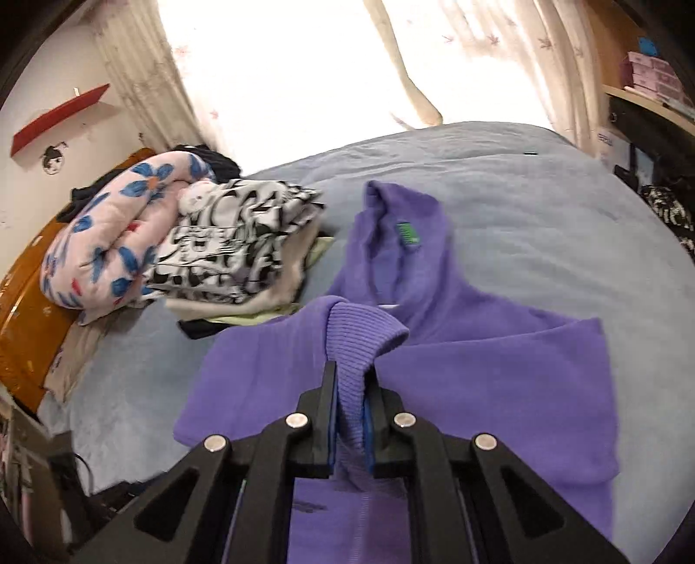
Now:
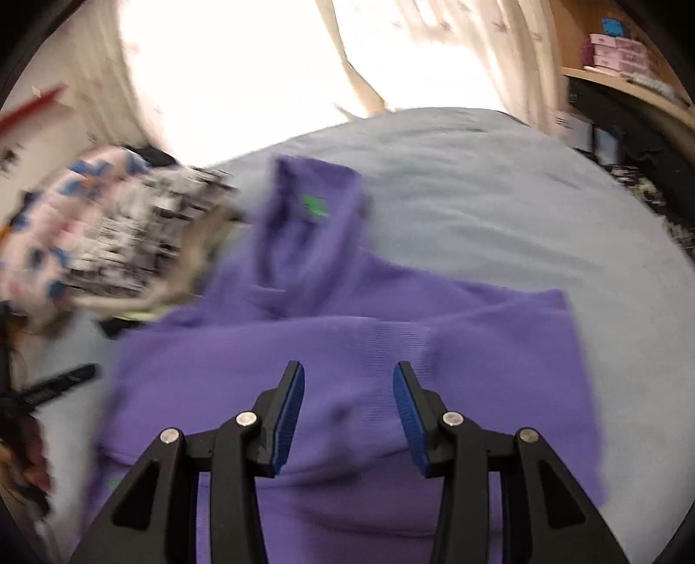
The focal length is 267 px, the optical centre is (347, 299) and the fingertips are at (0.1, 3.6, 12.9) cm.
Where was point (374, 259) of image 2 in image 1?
[464, 285]
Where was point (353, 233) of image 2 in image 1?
[446, 262]
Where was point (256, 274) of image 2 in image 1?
[369, 295]
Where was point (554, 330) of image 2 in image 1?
[592, 349]
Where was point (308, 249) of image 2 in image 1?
[407, 273]
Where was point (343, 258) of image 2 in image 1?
[443, 285]
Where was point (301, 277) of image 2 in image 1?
[407, 299]
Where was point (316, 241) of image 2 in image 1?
[414, 266]
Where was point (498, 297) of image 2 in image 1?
[557, 322]
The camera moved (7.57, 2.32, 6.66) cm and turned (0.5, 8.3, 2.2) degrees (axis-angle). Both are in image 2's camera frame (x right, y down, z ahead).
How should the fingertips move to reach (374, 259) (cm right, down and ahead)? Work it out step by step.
In image 1: (464, 285)
Lens distortion: too large to triangulate
Depth by eye ≈ 25.4 cm
Right of the camera = (x - centre x) × depth / focal length = (374 - 347) × 25.4 / 267 = 2.6 cm
Down from the camera = (y - centre y) × depth / focal length = (259 - 299) × 25.4 / 267 = -3.8 cm
Offset = (right, down, depth) - fingertips = (2.6, -3.8, 25.4) - (0.1, 3.6, 12.9) = (2.5, -7.4, 12.5) cm
If I closed now, would that point be between the fingertips? no
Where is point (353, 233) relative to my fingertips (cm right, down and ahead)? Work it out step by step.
In image 1: (446, 262)
Lens distortion: too large to triangulate
Depth by eye ≈ 28.7 cm
Right of the camera = (x - centre x) × depth / focal length = (353 - 347) × 28.7 / 267 = 0.6 cm
Down from the camera = (y - centre y) × depth / focal length = (233 - 299) × 28.7 / 267 = -7.1 cm
Offset = (right, down, depth) - fingertips = (0.6, -7.1, 28.7) - (0.1, 3.6, 12.9) = (0.5, -10.7, 15.8) cm
If I closed now, would that point be between the fingertips? no
